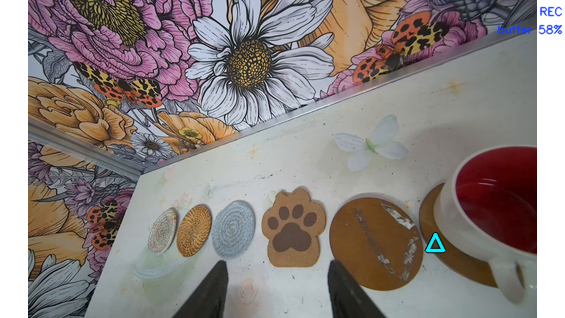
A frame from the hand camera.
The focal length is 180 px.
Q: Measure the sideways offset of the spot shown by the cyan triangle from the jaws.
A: Right 18.7 centimetres
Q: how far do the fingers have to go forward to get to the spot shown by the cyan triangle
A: Approximately 8.6 centimetres
